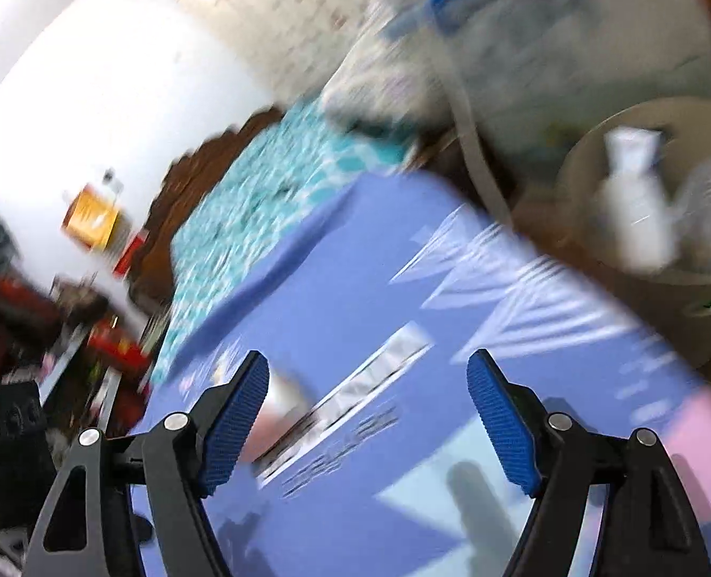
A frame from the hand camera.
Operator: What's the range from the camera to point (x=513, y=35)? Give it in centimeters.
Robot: 24.6
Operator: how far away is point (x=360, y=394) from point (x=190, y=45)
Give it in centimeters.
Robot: 269.2
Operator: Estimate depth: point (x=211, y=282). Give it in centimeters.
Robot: 102.6
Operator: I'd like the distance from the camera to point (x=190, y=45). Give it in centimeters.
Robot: 171.0
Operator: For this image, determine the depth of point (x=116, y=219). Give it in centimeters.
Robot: 181.6
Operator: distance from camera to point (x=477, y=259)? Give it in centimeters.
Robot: 22.1
